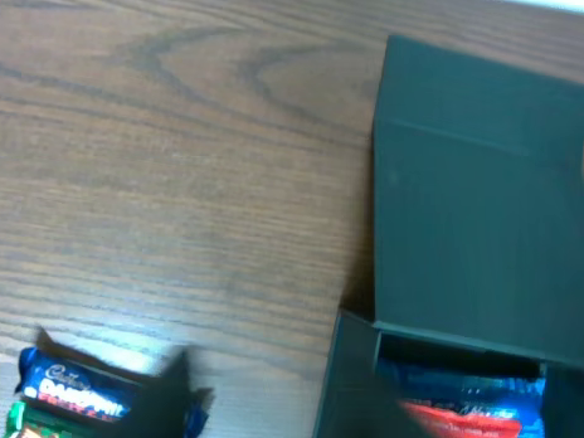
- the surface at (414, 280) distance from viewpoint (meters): 0.28
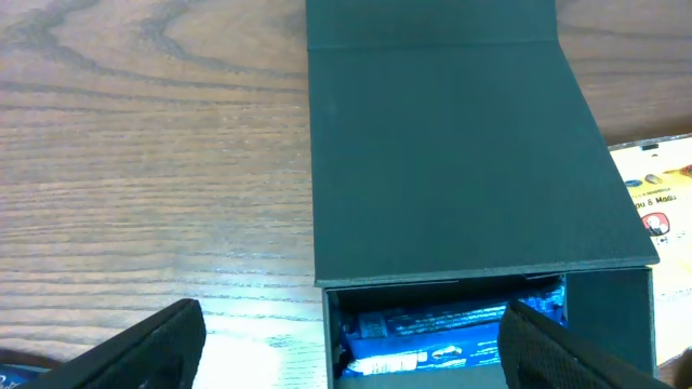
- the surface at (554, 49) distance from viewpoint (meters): 0.27
